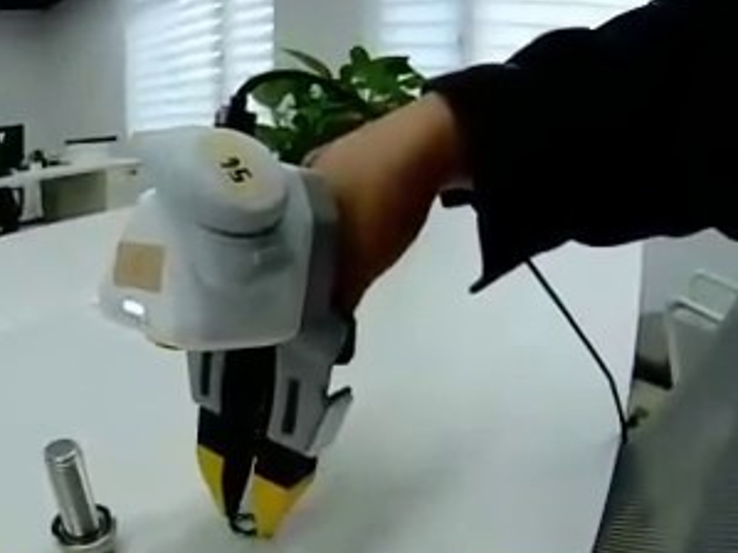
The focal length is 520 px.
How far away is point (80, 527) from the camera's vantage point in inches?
8.13

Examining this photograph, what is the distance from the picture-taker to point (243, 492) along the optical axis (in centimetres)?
25.9

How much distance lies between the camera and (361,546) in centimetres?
25.2

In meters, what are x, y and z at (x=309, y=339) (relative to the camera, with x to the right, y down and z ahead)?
(-0.024, 0.025, 0.208)

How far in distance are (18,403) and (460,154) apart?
0.375m

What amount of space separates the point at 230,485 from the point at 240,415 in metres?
0.042

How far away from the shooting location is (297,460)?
0.738 feet

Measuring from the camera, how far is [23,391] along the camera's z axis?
0.363 meters

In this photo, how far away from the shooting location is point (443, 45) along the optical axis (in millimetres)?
2514

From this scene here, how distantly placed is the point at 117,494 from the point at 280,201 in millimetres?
227

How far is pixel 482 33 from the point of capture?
239.2 cm

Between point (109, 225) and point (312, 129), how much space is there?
0.506 m

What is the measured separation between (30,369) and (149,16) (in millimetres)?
4316

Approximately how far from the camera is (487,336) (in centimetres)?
56.3

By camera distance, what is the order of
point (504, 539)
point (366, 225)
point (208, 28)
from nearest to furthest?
point (366, 225)
point (504, 539)
point (208, 28)

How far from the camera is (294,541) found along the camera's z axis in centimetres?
25.1

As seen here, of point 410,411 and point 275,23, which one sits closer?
point 410,411

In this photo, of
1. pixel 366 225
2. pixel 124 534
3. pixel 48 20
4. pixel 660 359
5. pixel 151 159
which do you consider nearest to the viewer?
pixel 151 159

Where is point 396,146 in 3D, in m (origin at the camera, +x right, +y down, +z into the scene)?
(0.013, -0.055, 0.218)

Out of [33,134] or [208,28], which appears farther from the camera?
[33,134]

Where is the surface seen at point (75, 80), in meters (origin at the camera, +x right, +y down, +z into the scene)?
(-2.845, -2.139, 4.473)

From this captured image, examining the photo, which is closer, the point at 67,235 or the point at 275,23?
the point at 67,235

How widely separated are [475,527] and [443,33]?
104.45 inches
